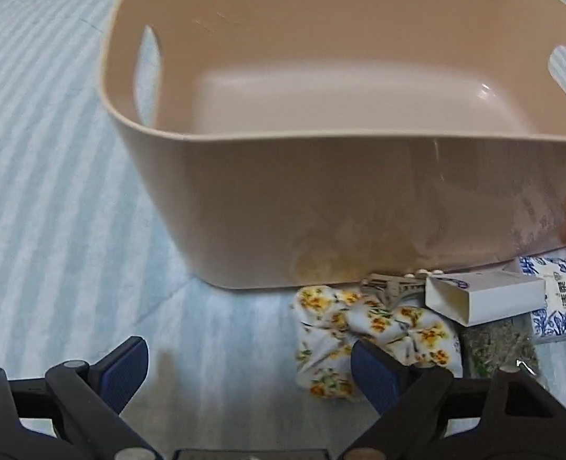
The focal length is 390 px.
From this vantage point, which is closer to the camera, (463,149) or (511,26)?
(463,149)

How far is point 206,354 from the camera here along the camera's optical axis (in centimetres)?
17.4

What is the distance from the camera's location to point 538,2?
0.716 ft

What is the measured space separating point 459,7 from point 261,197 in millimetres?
259

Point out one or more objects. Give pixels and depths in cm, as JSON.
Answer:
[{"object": "white box", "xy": [486, 299], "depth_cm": 14.5}, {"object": "floral scrunchie", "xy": [376, 327], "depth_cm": 15.6}, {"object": "beige plastic basket", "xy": [355, 200], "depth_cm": 12.3}]

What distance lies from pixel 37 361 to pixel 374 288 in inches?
6.71

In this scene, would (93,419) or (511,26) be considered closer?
(93,419)

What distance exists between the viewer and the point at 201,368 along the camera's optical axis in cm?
17.0

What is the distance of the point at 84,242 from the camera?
0.652 ft

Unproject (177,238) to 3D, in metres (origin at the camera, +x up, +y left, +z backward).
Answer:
(-0.003, 0.042, -0.154)

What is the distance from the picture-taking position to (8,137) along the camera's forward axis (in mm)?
236

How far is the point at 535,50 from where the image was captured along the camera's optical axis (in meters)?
0.24

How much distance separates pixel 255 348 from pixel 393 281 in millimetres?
71

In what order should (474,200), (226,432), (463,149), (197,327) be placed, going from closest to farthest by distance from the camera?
(463,149) → (474,200) → (226,432) → (197,327)

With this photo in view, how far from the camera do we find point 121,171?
0.734 feet

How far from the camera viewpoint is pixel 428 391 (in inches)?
3.22

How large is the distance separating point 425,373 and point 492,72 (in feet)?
0.99

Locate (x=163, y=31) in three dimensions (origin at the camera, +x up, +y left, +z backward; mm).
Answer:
(117, 68, -201)
